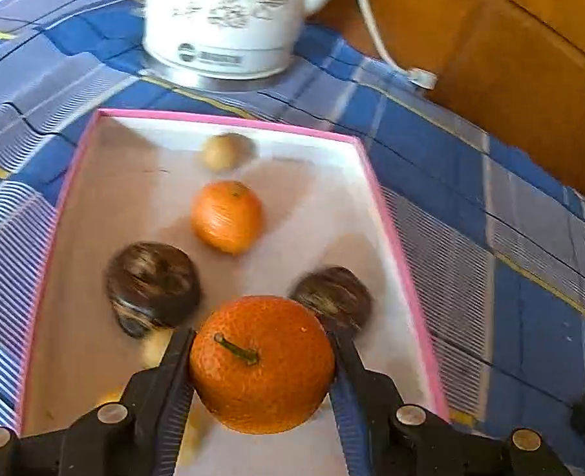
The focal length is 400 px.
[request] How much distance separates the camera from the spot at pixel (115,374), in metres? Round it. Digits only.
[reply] 0.17
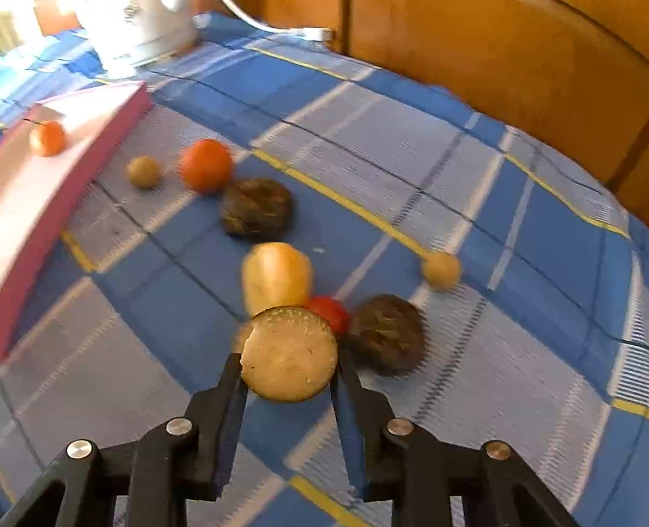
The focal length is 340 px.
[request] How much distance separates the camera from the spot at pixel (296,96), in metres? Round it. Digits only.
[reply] 0.31
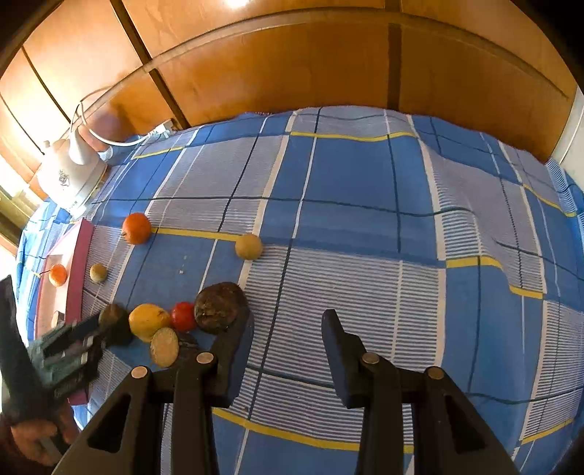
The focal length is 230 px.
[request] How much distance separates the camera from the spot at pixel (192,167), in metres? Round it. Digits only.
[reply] 0.28
